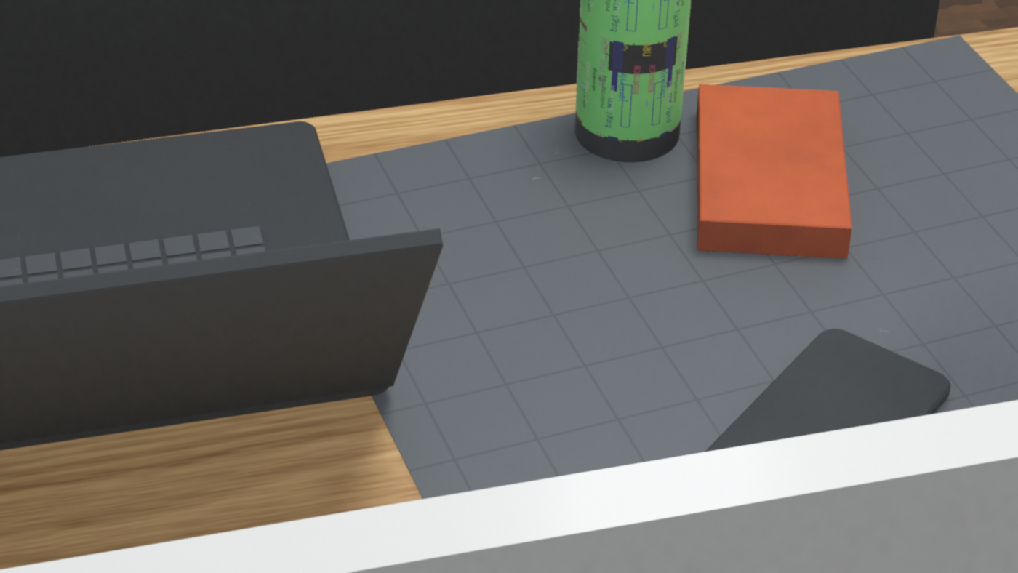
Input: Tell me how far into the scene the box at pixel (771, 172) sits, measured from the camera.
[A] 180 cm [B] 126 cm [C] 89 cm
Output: [B] 126 cm
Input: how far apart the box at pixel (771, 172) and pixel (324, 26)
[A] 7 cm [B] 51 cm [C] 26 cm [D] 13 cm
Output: [B] 51 cm
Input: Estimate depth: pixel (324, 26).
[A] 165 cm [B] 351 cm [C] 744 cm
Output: [A] 165 cm
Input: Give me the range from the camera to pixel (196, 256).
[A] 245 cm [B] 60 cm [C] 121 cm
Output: [C] 121 cm
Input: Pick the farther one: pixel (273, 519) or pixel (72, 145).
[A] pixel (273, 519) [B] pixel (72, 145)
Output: [B] pixel (72, 145)
